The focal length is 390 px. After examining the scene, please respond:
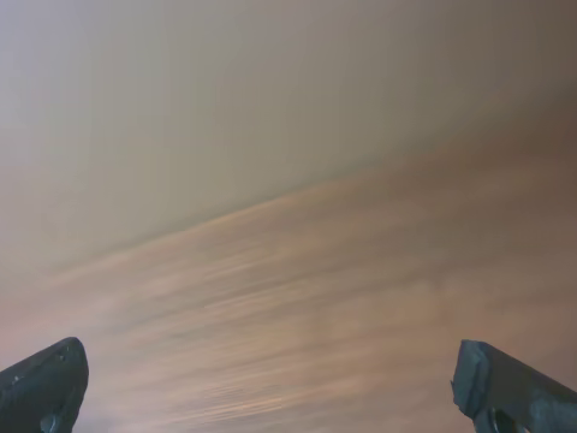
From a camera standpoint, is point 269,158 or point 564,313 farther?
point 269,158

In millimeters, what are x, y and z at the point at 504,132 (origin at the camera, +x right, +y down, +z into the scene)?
(295, -114, 538)

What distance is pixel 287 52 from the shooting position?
54.5cm

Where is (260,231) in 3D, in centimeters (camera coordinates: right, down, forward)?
(-4.1, 2.1, 55.7)

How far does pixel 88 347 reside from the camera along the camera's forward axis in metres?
0.466

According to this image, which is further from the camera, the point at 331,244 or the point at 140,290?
the point at 140,290

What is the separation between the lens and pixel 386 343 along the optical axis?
31.2 centimetres

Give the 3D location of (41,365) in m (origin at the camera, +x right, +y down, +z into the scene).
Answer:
(-0.049, 0.029, 0.075)

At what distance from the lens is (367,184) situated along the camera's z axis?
56.0 centimetres

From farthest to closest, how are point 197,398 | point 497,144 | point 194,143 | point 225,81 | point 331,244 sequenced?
point 194,143 → point 225,81 → point 497,144 → point 331,244 → point 197,398

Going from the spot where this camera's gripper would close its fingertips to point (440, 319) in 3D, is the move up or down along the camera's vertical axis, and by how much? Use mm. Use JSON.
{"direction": "down", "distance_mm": 47}

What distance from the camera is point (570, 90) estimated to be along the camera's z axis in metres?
0.564

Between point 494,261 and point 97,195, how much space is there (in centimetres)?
59.5

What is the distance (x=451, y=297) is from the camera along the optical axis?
0.326 meters

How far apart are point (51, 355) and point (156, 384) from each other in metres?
0.325

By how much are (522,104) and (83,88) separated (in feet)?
2.123

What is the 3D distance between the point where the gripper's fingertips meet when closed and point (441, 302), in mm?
268

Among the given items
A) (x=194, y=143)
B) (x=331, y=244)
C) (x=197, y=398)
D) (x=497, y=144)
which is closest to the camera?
(x=197, y=398)

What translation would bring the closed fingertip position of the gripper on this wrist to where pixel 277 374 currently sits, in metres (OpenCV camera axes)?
(-0.007, 0.097, 0.229)

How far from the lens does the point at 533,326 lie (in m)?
0.277

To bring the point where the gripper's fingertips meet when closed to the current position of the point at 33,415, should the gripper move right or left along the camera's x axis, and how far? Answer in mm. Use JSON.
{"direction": "left", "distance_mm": 47}

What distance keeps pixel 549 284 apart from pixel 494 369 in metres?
0.271

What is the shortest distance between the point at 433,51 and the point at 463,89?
7.3 cm

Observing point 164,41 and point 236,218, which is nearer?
point 164,41

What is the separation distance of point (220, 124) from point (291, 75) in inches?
5.09

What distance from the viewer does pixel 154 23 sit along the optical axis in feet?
1.729

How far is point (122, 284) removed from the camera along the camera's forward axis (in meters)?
0.576
